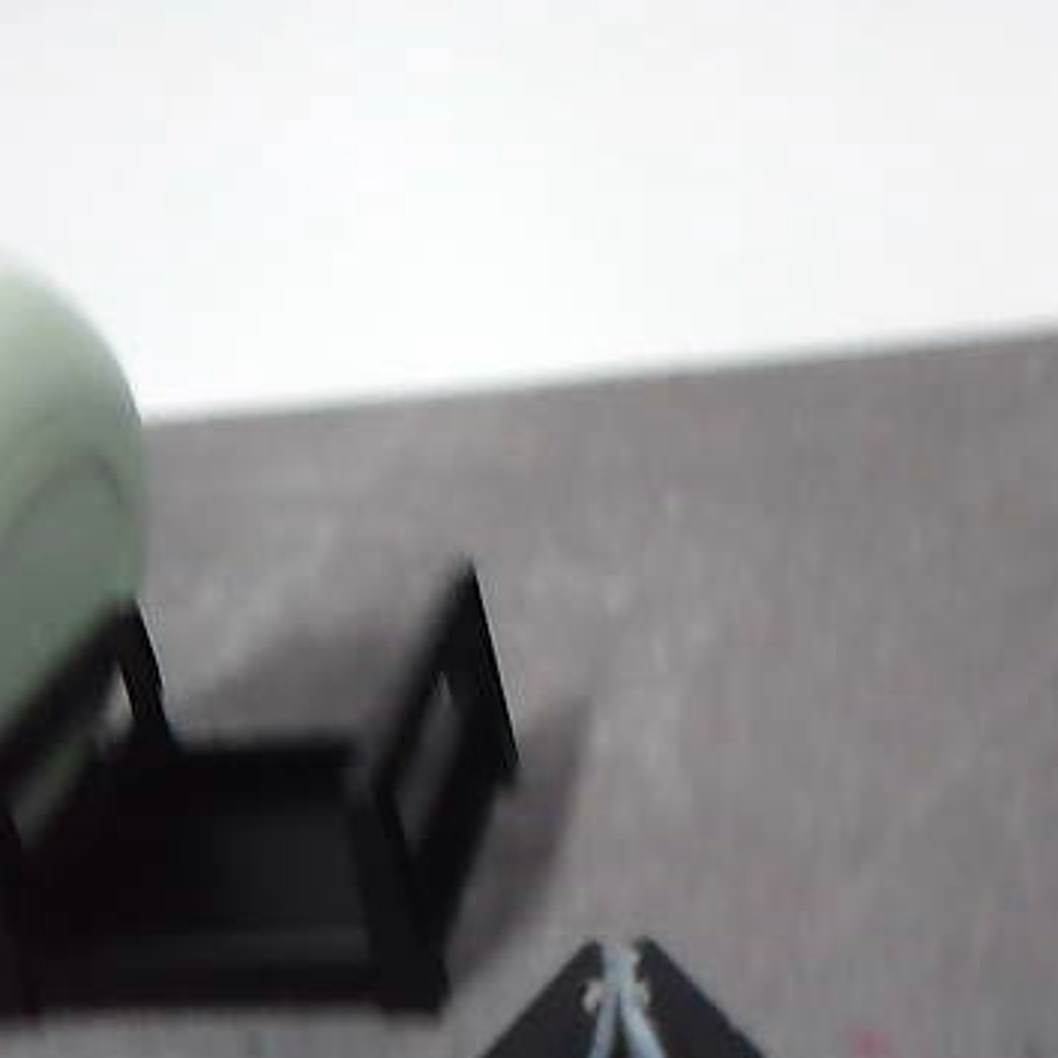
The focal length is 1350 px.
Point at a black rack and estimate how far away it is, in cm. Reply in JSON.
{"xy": [274, 870], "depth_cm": 41.5}
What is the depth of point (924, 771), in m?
0.416
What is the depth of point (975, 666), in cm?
46.2
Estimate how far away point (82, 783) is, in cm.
42.0
